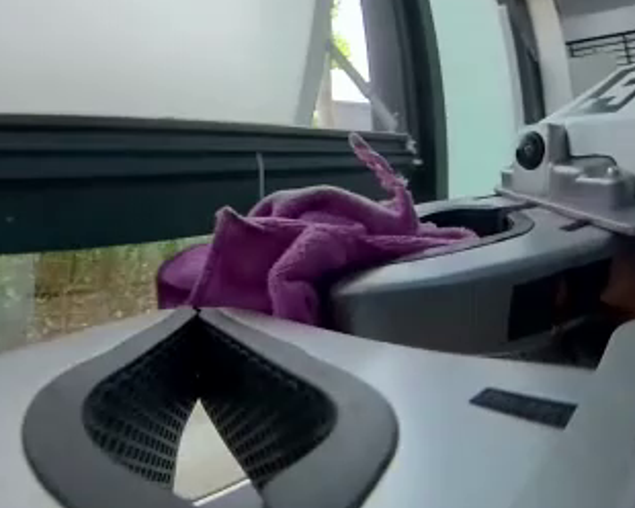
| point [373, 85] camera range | 0.633 m |
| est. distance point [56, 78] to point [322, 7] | 0.641 m |
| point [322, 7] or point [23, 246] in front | Point [23, 246] |
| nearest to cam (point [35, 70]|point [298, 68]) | Point [35, 70] |
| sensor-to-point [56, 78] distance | 0.307 m |
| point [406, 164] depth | 0.595 m |
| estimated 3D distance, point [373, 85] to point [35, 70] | 0.666 m |
